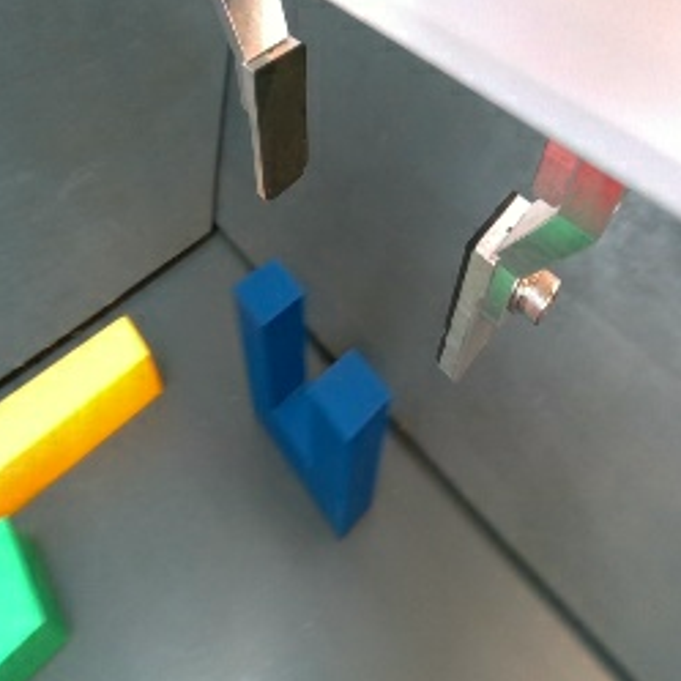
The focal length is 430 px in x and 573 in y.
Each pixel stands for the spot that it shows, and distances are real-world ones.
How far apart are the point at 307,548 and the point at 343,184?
210 millimetres

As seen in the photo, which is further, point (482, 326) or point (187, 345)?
point (187, 345)

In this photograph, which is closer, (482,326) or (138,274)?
(482,326)

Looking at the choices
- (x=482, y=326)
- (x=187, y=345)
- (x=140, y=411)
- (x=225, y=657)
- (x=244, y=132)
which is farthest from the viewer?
(x=244, y=132)

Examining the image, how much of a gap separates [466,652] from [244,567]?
0.139m

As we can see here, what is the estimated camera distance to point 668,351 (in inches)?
9.52

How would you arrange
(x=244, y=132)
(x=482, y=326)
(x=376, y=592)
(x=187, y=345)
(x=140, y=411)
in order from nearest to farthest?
(x=482, y=326), (x=376, y=592), (x=140, y=411), (x=187, y=345), (x=244, y=132)

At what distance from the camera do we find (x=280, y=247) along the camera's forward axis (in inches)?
14.75

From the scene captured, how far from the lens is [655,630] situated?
0.238 m

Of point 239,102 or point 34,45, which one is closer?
point 34,45

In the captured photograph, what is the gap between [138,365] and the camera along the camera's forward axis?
0.299 metres

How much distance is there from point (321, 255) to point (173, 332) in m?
0.133

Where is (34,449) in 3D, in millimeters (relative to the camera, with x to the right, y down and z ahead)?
(-195, 52, 267)

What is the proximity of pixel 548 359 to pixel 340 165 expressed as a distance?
7.56 inches

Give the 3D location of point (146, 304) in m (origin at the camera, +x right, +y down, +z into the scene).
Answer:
(-0.170, -0.023, 0.371)

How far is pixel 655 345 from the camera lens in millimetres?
245

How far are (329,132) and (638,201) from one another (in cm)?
22.3

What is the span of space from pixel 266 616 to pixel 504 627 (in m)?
0.144

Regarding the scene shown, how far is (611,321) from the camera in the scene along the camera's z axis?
0.256 metres

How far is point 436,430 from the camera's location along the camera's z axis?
11.84 inches

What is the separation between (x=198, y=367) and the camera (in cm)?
34.1

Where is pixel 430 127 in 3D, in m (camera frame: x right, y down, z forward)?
(0.066, -0.118, 0.314)

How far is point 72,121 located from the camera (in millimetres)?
342
